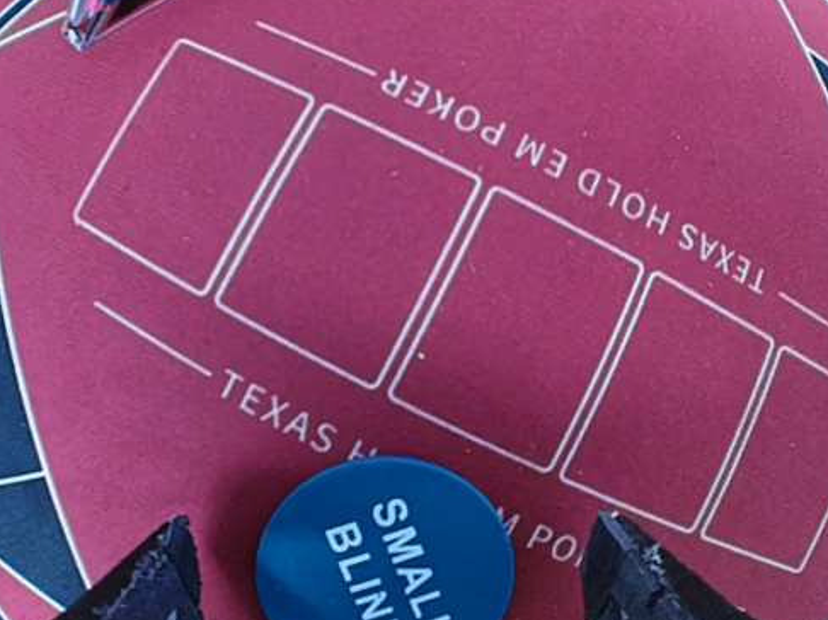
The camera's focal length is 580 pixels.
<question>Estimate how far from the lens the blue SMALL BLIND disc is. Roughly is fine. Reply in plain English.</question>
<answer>The blue SMALL BLIND disc sits about 10 centimeters away.</answer>
